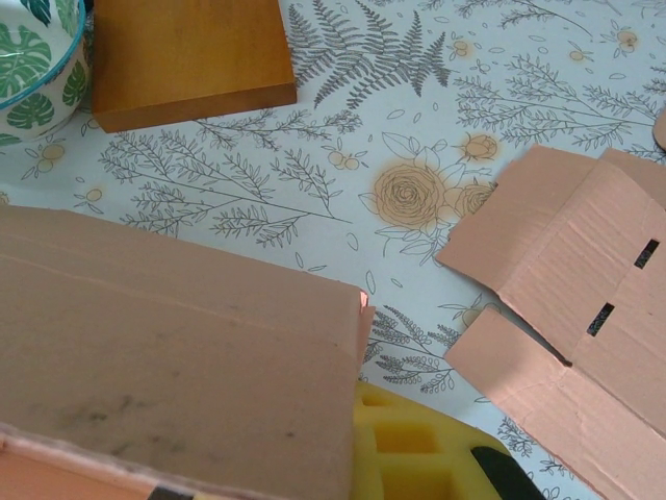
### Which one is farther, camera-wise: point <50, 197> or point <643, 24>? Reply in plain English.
Point <643, 24> is farther.

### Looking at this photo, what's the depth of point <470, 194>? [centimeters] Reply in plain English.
23 centimeters, roughly.

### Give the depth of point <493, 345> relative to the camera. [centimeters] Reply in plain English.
Somewhere near 19 centimeters.

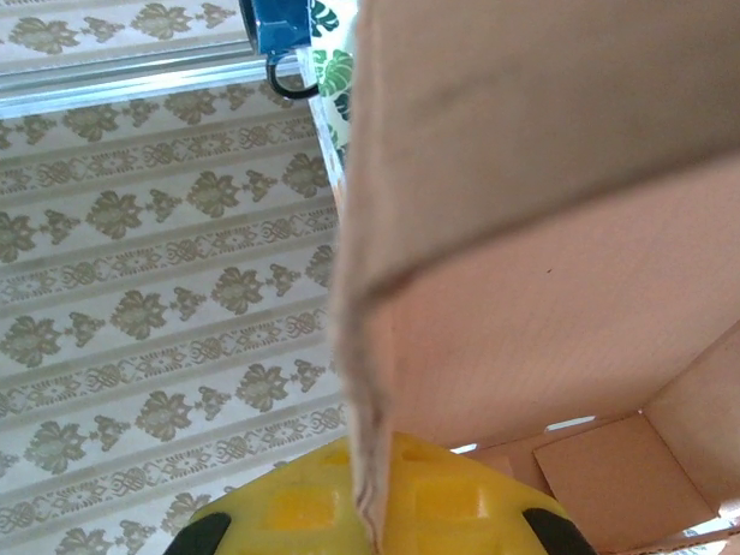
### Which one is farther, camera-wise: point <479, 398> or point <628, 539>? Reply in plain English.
Point <628, 539> is farther.

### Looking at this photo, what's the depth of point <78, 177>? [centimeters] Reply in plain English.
63 centimeters, roughly.

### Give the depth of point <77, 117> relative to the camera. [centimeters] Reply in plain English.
Somewhere near 64 centimeters.

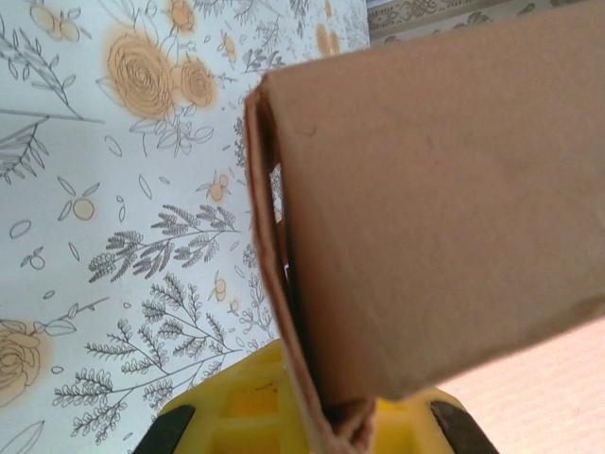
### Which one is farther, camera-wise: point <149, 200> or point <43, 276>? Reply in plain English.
Point <149, 200> is farther.

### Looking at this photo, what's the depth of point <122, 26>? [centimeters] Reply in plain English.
18 centimeters, roughly.

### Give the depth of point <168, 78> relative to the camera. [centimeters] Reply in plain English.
Somewhere near 20 centimeters.

